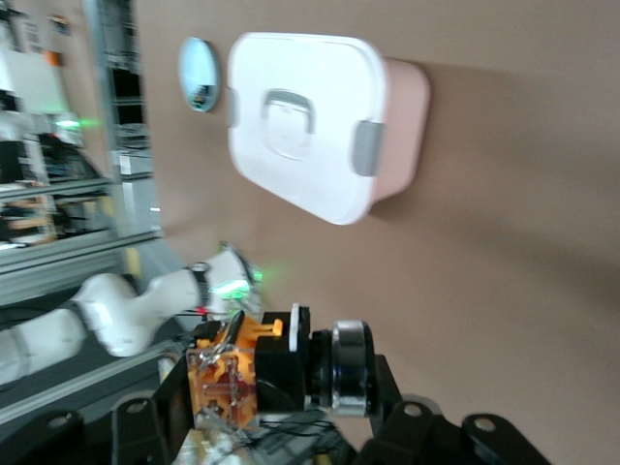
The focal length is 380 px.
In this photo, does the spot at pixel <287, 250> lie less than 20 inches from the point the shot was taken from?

Nope

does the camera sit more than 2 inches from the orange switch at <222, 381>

Yep

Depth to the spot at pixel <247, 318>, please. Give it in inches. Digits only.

5.7

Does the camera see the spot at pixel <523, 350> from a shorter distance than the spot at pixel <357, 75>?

Nope

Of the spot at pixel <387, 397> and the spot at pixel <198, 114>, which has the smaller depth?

spot at pixel <387, 397>

